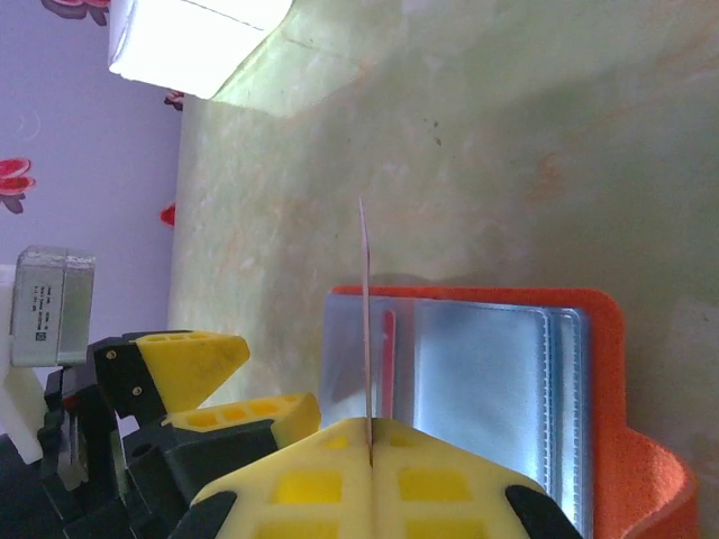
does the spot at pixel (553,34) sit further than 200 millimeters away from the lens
Nope
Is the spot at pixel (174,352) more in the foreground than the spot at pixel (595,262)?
Nope
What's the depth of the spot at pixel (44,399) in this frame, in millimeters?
183 millimeters
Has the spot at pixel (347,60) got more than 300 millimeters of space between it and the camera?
Nope
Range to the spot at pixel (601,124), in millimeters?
113 millimeters
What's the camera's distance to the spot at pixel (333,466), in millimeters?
72 millimeters
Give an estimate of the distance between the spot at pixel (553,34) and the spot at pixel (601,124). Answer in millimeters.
34 millimeters
